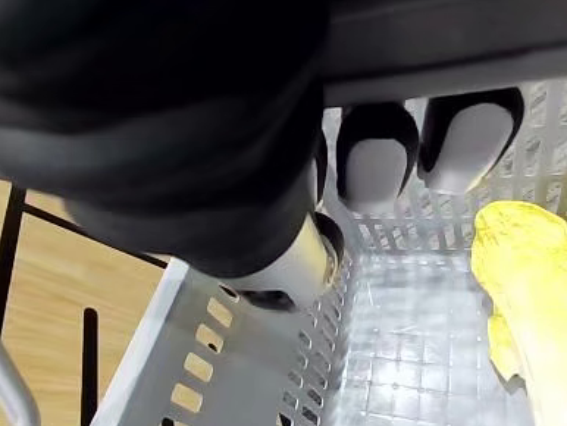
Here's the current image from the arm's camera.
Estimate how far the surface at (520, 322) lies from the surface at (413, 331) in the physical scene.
9 centimetres.
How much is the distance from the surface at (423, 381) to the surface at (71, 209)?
31 centimetres.
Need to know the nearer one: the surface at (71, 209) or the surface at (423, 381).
The surface at (71, 209).
